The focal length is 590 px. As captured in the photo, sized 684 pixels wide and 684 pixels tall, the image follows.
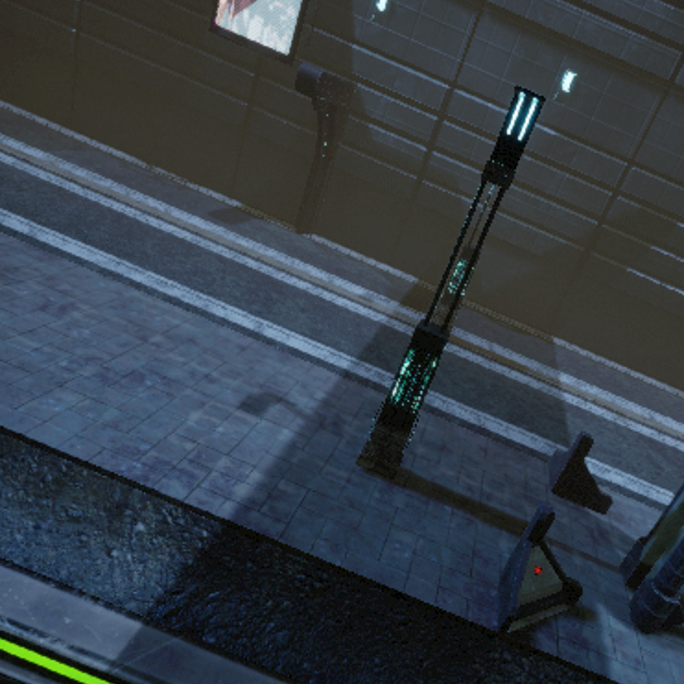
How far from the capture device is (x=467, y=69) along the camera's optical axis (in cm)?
1850

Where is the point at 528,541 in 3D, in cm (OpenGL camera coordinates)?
(243, -260, -723)

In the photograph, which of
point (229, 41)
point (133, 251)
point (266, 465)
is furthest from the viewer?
point (229, 41)

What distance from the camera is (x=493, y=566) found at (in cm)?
785

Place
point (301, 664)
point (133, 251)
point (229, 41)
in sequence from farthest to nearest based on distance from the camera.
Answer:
point (229, 41) > point (133, 251) > point (301, 664)

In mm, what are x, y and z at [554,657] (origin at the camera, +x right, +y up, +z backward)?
(2600, -3888, -6650)

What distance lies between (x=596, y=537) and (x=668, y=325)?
1232 centimetres

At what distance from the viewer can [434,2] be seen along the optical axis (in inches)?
720

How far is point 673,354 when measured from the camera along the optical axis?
19.0m

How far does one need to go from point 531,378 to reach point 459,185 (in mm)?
7317

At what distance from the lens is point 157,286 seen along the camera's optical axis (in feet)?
42.7

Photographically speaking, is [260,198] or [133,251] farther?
[260,198]

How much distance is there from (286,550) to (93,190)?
1351 cm

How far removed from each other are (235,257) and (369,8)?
29.5 ft

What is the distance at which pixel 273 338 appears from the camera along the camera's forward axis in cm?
1251

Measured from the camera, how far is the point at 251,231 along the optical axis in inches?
749

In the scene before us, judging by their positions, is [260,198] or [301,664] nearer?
[301,664]

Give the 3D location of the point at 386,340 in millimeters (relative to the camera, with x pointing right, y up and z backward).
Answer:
(1137, 2, -14438)

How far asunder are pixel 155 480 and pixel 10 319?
4229mm

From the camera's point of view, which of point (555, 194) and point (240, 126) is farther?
point (240, 126)

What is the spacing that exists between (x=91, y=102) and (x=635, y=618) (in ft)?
74.4

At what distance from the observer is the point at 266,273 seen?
52.3 feet

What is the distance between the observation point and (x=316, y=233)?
21.5 metres
